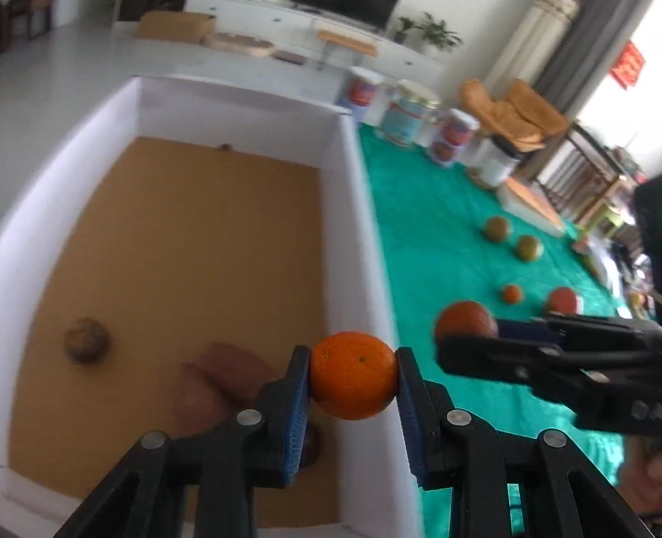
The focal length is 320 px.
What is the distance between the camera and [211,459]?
0.062m

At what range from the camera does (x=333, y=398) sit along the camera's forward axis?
0.342 feet

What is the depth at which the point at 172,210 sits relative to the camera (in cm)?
33.1

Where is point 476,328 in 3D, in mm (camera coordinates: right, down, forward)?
(73, 30, 149)

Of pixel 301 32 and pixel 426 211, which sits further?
pixel 301 32

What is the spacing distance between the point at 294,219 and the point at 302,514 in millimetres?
313

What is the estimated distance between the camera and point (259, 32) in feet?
7.159

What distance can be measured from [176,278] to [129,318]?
0.199 ft

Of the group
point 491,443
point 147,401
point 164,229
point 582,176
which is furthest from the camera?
point 582,176

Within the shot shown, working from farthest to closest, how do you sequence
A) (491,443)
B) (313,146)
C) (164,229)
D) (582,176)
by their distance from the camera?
(582,176), (313,146), (164,229), (491,443)

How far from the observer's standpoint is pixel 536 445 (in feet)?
0.207

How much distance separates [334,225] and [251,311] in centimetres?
12.6

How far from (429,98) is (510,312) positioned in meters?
0.420

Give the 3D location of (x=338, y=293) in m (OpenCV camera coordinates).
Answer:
(0.007, 0.023, 0.300)

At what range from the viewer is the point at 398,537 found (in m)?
0.135

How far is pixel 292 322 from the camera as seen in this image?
0.303 m

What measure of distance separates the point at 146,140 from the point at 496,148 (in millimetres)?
641

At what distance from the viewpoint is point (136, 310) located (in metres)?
0.254

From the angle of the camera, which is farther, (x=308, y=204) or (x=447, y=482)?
(x=308, y=204)

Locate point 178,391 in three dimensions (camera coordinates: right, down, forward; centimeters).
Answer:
(-11.7, 9.2, 21.5)

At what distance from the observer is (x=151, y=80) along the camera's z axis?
32.3cm

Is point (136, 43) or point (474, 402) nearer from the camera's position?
point (474, 402)
